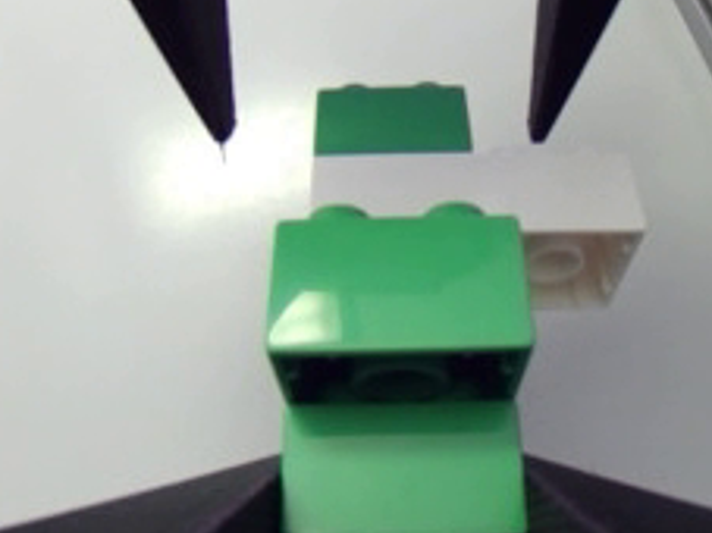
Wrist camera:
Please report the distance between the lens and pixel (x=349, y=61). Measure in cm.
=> 27.7
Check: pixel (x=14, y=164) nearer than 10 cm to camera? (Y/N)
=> N
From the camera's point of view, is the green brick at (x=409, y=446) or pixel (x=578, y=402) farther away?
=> pixel (x=578, y=402)
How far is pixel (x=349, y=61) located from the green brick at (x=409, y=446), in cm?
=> 21.4
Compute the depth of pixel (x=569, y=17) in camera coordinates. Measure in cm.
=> 12.9
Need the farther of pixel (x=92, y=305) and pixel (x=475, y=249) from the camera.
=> pixel (x=92, y=305)
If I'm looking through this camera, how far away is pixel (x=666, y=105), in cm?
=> 26.3
